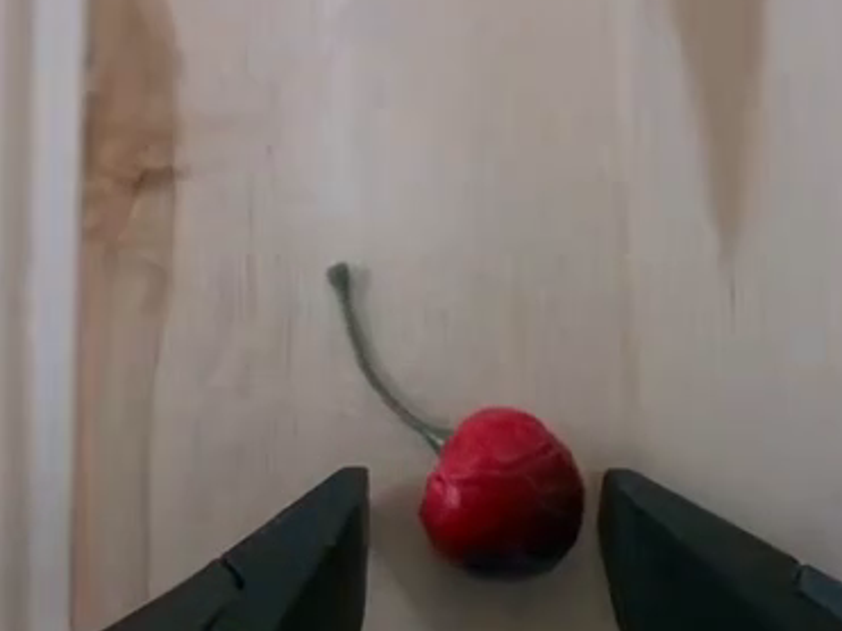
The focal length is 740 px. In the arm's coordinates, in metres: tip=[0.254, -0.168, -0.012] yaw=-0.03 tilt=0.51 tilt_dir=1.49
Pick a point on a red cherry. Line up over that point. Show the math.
Red cherry: pixel (500, 486)
Going straight down, the gripper lands at: (500, 508)
Error right in the picture: about -0.001 m
Error up in the picture: about 0.003 m
Picture right, in the arm's axes = (cos(yaw), sin(yaw)) = (cos(-0.03), sin(-0.03)) = (1.000, -0.030)
Picture up, in the arm's axes = (-sin(yaw), cos(yaw)) = (0.030, 1.000)
Move = error right * picture right + error up * picture up = -0.001 * (1.000, -0.030) + 0.003 * (0.030, 1.000) = (-0.001, 0.003) m
Goal = tip + move = (0.254, -0.168) + (-0.001, 0.003) = (0.253, -0.165) m
Length of the move = sqrt((-0.001)^2 + 0.003^2) = 0.003 m
Lined up already (within 0.02 m)? 0.003 < 0.02, so yes
